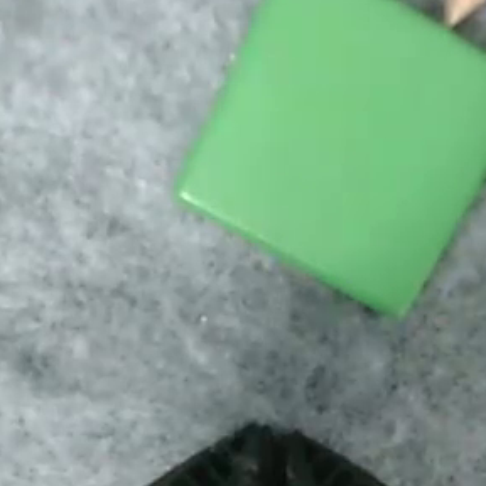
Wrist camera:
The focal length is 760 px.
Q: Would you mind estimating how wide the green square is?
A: roughly 3.5 centimetres
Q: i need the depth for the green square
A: roughly 9.6 centimetres
